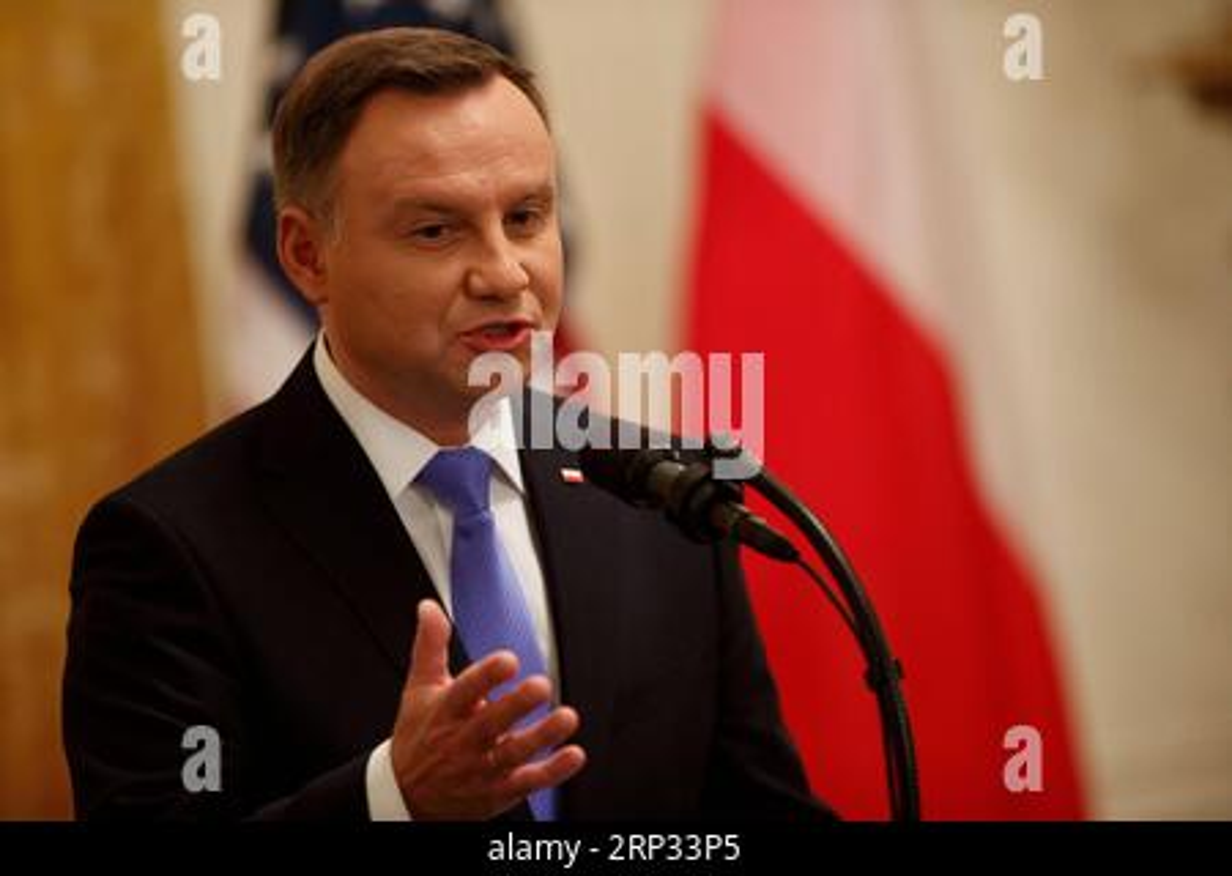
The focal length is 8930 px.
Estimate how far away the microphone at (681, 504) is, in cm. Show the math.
Edges: (585, 448), (799, 563)
True size parallel to the image plane ≈ 13.3 cm
Size in pixels = √((799 − 585)² + (563 − 448)²) = 243 px
Depth = focal length × true size ÷ size in pixels = 8930 × 13.3 ÷ 243 = 488.8 cm
